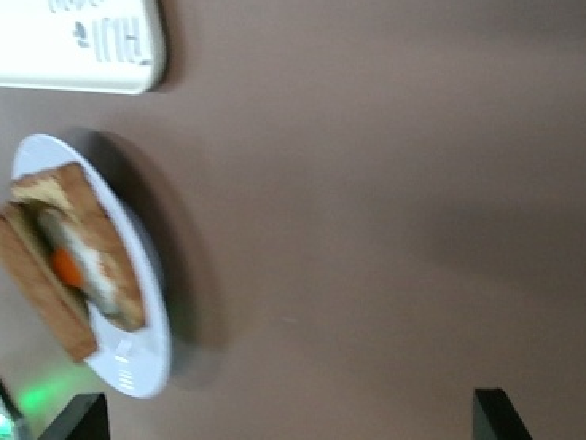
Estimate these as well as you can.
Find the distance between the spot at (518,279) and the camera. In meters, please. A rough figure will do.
~0.25 meters
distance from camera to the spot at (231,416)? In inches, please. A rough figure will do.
~19 inches
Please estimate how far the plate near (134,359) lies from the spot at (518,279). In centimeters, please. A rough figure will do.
~34 centimeters
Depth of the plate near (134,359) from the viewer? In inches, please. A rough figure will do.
~20 inches
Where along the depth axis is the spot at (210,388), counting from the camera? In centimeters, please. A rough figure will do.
~49 centimeters
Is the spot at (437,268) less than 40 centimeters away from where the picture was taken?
yes
